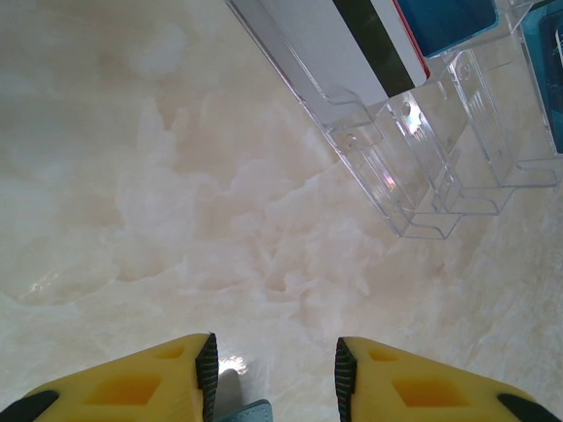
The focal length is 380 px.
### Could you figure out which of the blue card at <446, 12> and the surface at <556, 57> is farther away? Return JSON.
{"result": "surface at <556, 57>"}

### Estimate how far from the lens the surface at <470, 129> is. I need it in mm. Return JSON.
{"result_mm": 292}

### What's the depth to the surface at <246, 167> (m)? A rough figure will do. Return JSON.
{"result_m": 0.18}

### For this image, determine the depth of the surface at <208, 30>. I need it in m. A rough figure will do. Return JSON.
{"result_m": 0.16}

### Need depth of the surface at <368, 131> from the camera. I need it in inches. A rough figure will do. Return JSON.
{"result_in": 9}

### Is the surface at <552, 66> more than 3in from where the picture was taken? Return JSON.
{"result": true}

